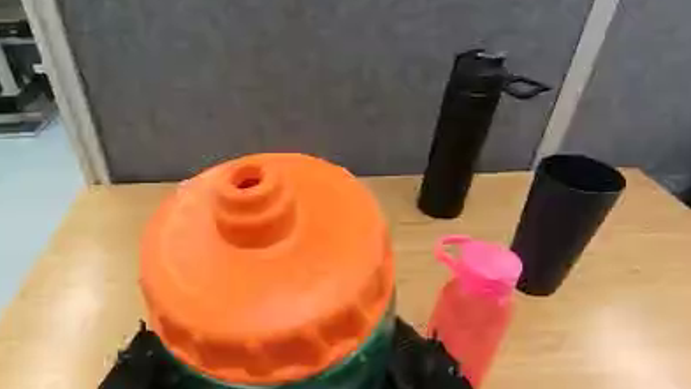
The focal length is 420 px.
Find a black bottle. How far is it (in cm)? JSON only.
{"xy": [480, 78], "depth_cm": 54.2}
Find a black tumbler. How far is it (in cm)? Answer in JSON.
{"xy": [551, 231], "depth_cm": 48.4}
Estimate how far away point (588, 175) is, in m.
0.500
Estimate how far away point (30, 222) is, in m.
1.776
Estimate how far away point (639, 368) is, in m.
0.456
